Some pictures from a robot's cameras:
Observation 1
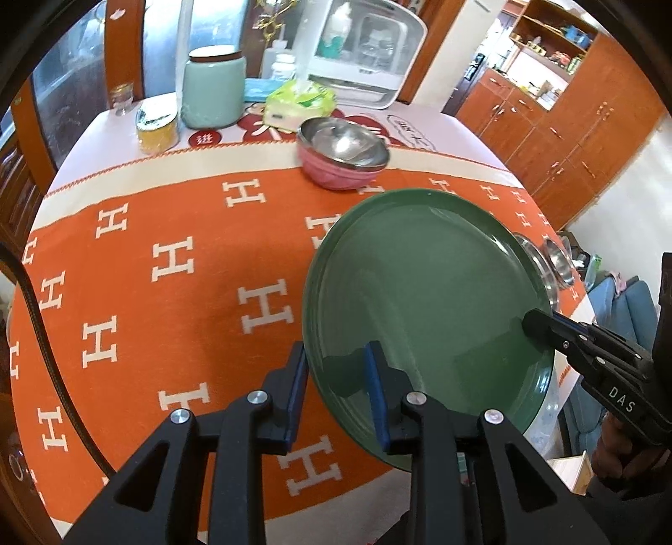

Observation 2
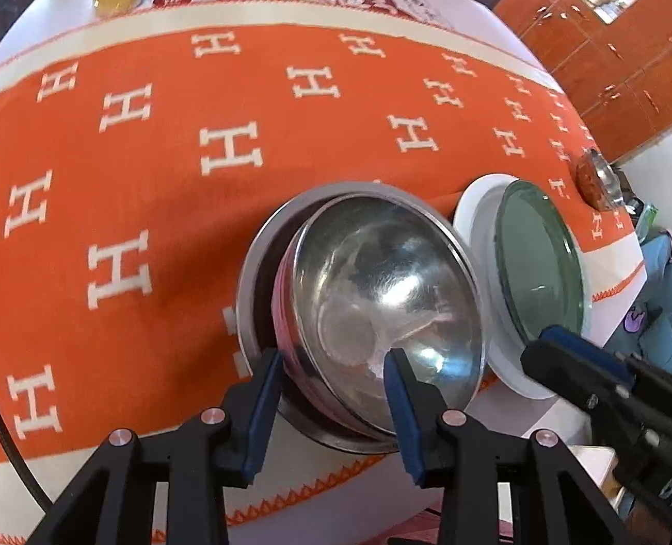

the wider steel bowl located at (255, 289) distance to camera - 0.145 m.
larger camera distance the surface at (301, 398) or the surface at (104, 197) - The surface at (104, 197).
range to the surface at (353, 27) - 0.325 m.
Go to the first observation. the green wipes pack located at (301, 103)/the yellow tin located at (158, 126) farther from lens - The green wipes pack.
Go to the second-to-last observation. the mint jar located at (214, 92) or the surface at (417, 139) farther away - The surface at (417, 139).
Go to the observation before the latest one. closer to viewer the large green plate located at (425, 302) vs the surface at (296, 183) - The large green plate located at (425, 302).
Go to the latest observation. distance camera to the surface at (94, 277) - 0.161 m.
